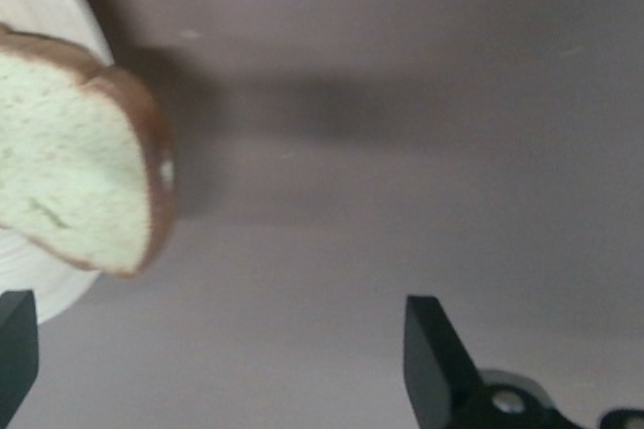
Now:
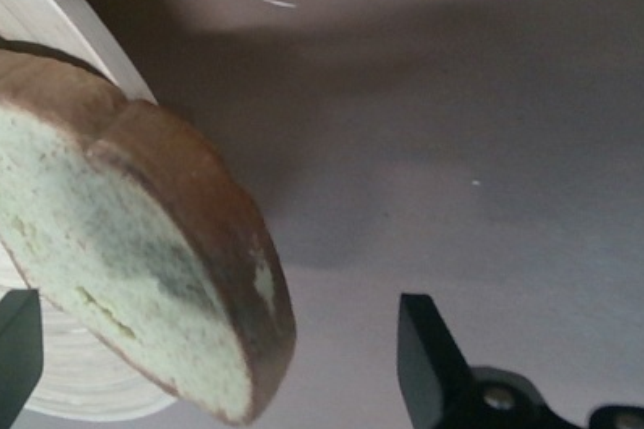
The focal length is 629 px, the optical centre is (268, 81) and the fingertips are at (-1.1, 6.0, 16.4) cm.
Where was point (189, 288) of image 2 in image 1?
[125, 170]
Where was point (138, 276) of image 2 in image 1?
[89, 169]
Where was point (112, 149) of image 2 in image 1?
[102, 82]
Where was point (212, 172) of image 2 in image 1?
[152, 105]
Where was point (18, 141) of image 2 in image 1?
[30, 84]
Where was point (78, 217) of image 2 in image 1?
[57, 134]
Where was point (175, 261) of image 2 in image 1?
[121, 151]
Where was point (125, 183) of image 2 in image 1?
[105, 102]
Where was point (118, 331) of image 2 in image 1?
[54, 226]
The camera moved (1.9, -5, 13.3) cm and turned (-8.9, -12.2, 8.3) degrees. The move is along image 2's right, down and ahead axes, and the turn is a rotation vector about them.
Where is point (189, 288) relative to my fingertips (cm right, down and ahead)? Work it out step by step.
Match in image 1: (125, 170)
Lens distortion: small
Without the rotation = (125, 170) rotated by (8.9, 12.2, -8.3) degrees = (269, 80)
Parallax in y = 80 - 288 = -208 px
Pixels from centre = 80 - 81 = -1 px
Depth = (focal length * move down - pixels from centre * move ahead) / parallax = (629 * (-5) - (-1) * 13.3) / (-208) = (-3145 - (-13.3)) / (-208) = -3131.7 / (-208) = 15.1 cm
Right of the camera = (x - centre x) * depth / focal length = (189 - 268) * 15.1 / 629 = -1.9 cm
Down from the camera = (y - centre y) * depth / focal length = (288 - 81) * 15.1 / 629 = 5.0 cm
Offset = (right, down, depth) - fingertips = (-1.9, 5.0, 15.1) - (-1.1, 6.0, 16.4) = (-0.8, -1.0, -1.3) cm
Between the fingers? maybe
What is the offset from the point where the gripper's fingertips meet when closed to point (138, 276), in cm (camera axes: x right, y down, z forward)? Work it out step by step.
Match in image 1: (89, 169)
Lens distortion: small
Without the rotation = (89, 169) rotated by (8.9, 12.2, -8.3) degrees = (235, 84)
Parallax in y = 84 - 276 = -192 px
Pixels from centre = 84 - 81 = 3 px
Depth = (focal length * move down - pixels from centre * move ahead) / parallax = (629 * (-5) - 3 * 13.3) / (-192) = (-3145 - 39.9) / (-192) = -3184.9 / (-192) = 16.6 cm
Right of the camera = (x - centre x) * depth / focal length = (138 - 268) * 16.6 / 629 = -3.4 cm
Down from the camera = (y - centre y) * depth / focal length = (276 - 81) * 16.6 / 629 = 5.1 cm
Offset = (right, down, depth) - fingertips = (-3.4, 5.1, 16.6) - (-1.1, 6.0, 16.4) = (-2.3, -0.9, 0.2) cm
Between the fingers? maybe
